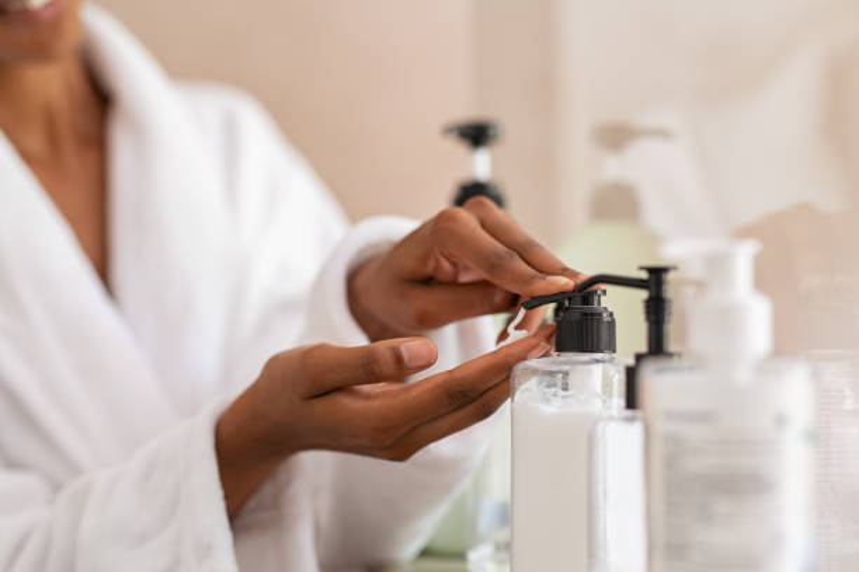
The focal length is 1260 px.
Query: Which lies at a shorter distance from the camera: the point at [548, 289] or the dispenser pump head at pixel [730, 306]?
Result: The dispenser pump head at pixel [730, 306].
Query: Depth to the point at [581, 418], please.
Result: ~566 millimetres.
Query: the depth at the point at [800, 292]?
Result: ~668 millimetres.
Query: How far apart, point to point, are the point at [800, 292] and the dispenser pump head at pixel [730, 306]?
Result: ~186 millimetres.
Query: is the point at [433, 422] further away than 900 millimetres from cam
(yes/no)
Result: No.
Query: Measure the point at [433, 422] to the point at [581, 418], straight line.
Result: ~91 millimetres.
